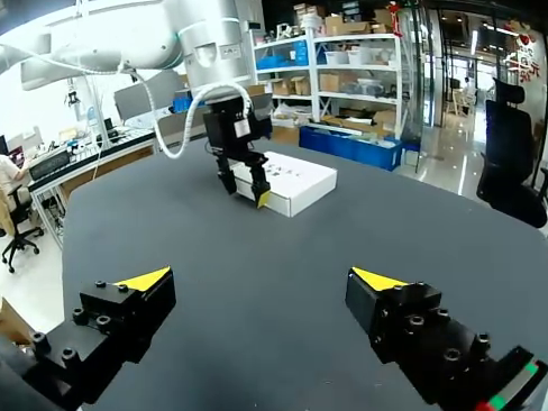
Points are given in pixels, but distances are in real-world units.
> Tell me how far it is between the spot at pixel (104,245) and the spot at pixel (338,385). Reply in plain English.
The spot at pixel (104,245) and the spot at pixel (338,385) sit about 1.4 feet from each other.
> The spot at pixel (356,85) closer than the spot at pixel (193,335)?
no
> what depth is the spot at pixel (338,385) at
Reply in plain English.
The camera sees the spot at pixel (338,385) at a depth of 0.5 feet.
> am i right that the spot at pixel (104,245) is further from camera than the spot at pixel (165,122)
no
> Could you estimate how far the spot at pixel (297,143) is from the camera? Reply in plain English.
The distance from the camera to the spot at pixel (297,143) is 7.4 feet.
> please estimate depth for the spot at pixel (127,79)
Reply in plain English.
The spot at pixel (127,79) sits 8.2 feet from the camera.
